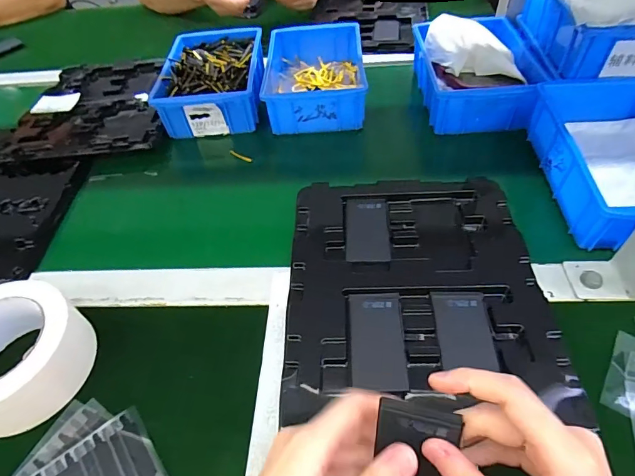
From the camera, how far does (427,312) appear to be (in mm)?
347

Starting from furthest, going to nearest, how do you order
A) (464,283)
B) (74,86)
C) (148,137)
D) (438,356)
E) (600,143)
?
(74,86) > (148,137) > (600,143) > (464,283) > (438,356)

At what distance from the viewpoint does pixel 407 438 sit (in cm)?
22.1

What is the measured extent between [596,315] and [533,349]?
0.232 feet

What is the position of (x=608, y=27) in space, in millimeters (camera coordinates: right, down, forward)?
(303, -219, 419)

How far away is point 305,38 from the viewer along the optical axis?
0.65 metres

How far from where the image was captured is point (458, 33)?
561 mm

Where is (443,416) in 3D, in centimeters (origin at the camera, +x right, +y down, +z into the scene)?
(6.8, 9.6, 21.6)

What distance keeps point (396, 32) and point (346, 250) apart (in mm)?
508

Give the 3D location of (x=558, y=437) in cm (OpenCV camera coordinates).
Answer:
(10.9, 9.0, 18.2)

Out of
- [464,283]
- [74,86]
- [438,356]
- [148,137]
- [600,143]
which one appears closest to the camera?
[438,356]

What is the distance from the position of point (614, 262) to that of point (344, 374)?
26.5cm

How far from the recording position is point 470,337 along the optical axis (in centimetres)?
33.2

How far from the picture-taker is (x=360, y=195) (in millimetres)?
457

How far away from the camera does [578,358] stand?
12.33 inches

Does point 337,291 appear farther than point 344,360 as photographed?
Yes

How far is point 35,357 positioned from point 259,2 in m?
0.82

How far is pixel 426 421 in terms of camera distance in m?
0.22

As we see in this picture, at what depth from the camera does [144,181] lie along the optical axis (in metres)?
0.58

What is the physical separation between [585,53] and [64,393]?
2.011 ft

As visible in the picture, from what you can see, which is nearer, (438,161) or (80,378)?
(80,378)

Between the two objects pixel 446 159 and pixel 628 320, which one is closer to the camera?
pixel 628 320

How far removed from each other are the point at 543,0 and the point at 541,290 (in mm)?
397
